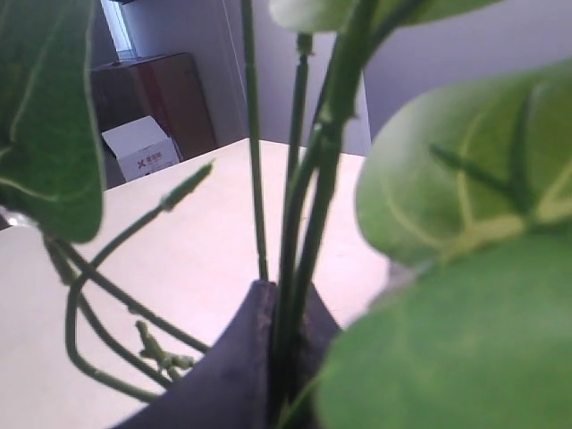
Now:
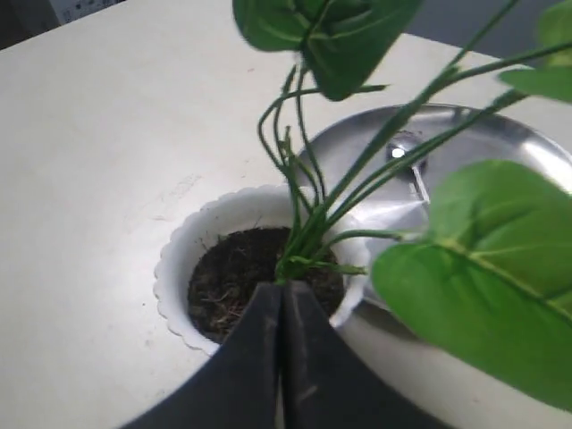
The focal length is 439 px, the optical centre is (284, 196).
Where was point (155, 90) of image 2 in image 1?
[200, 219]
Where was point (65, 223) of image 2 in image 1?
[53, 386]
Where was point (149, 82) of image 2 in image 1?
[196, 211]
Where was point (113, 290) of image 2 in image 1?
out of view
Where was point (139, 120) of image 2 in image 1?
[177, 251]
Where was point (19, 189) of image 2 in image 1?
[18, 335]
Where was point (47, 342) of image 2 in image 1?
out of view
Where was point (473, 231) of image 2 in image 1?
moved
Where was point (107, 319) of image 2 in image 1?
out of view
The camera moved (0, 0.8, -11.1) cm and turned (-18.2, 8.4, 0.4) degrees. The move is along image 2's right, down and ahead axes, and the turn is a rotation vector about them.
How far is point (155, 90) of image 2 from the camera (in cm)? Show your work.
Same point in image 1: (200, 219)
Lens distortion: small
Corrected for the turn = (200, 219) rotated by (18.2, -8.4, -0.4) degrees = (126, 75)
Shift in x = 126 - 155 = -29 px
Pixels from centre = 126 - 284 = -158 px
Depth = (focal length * move right - pixels from centre * move ahead) / shift = (439 * 0 - (-158) * (-11.1)) / (-29) = (0 - 1753.8) / (-29) = -1753.8 / (-29) = 60.5 cm
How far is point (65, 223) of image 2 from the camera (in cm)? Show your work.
Same point in image 1: (53, 386)
Lens distortion: small
Corrected for the turn = (53, 386) rotated by (18.2, -8.4, -0.4) degrees = (-11, 247)
Shift in x = -11 - 65 = -76 px
Pixels from centre = -11 - 284 = -295 px
Depth = (focal length * move right - pixels from centre * move ahead) / shift = (439 * 0 - (-295) * (-11.1)) / (-76) = (0 - 3274.5) / (-76) = -3274.5 / (-76) = 43.1 cm
